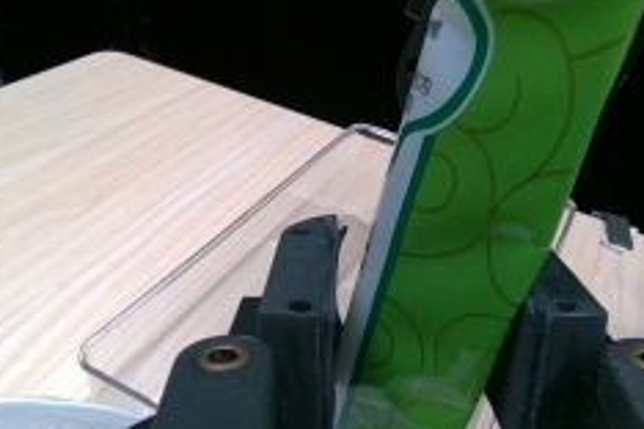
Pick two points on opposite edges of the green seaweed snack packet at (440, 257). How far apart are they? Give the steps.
Actual span: about 2.3 cm
Endpoints: (373, 231), (527, 291)
Apparent span = sqrt((527 - 373)^2 + (291 - 231)^2) = 165 px
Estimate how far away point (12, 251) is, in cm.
37.2
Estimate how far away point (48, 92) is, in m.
0.54
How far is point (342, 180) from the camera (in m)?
0.50
